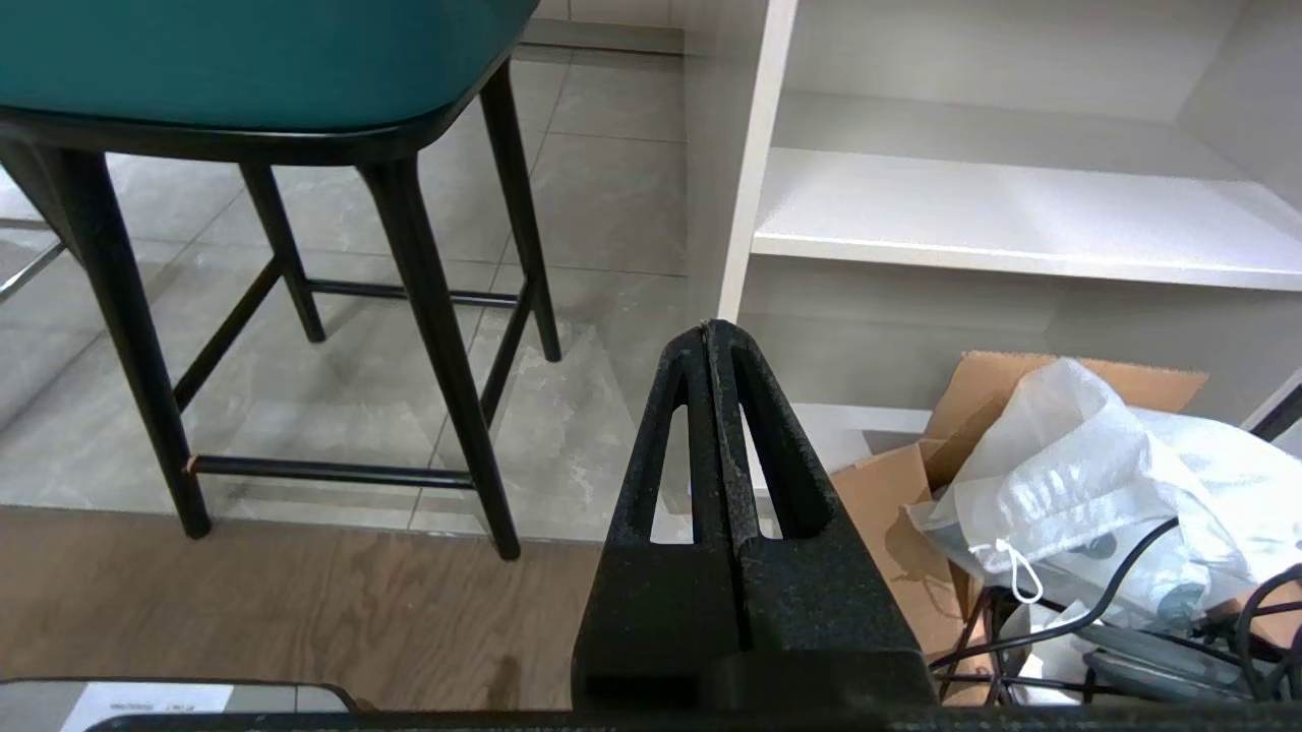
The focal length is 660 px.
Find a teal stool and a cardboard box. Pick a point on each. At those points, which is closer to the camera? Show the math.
Teal stool: pixel (259, 84), depth ~ 42.5 cm
Cardboard box: pixel (892, 481), depth ~ 69.8 cm
Depths: 42.5 < 69.8
Closer: teal stool
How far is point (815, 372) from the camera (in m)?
0.945
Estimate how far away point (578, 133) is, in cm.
168.9
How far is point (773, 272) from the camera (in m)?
1.001
